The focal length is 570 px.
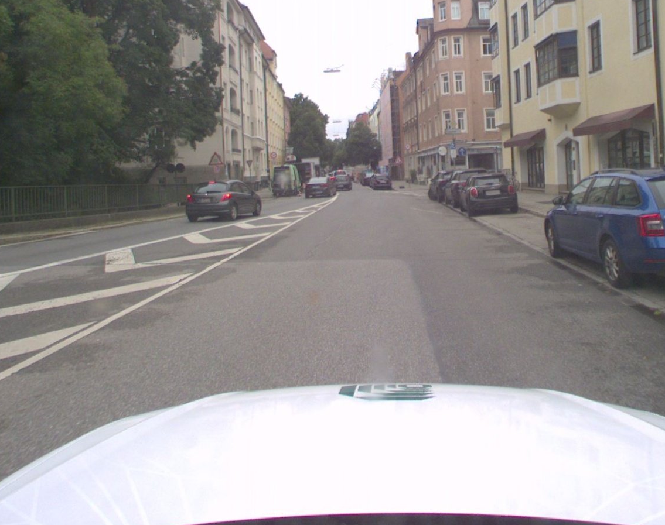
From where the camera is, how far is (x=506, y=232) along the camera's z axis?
13.9 metres

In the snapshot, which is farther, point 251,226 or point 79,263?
point 251,226

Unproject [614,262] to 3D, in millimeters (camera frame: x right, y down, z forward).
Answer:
(3595, -6, 7032)

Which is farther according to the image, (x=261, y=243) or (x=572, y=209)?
(x=261, y=243)

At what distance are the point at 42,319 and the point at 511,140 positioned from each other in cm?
2855

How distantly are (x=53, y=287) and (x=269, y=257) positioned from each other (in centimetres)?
368

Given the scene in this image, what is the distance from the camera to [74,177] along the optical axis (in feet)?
91.1

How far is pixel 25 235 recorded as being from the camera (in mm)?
16863

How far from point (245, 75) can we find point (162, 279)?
5357cm

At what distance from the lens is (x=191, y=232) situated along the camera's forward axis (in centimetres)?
1706

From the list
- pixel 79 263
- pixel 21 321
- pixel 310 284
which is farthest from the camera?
pixel 79 263

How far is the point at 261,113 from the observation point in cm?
6520

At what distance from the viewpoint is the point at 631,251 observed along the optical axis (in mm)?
6527

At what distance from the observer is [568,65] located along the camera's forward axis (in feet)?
82.5

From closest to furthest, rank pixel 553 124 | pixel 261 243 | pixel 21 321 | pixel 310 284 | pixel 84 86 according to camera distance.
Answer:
pixel 21 321 < pixel 310 284 < pixel 261 243 < pixel 84 86 < pixel 553 124

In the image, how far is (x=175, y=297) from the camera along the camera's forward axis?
301 inches

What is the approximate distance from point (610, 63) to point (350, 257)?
50.0 feet

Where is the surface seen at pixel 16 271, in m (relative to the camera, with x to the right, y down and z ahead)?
(-5.48, 0.09, 10.59)

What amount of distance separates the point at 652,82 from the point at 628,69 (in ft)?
5.67

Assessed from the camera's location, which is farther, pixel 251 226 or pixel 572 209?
pixel 251 226

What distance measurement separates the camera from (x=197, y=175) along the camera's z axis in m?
46.4

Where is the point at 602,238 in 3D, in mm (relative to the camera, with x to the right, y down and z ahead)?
(3585, -312, 7278)

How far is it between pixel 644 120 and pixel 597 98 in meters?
3.72
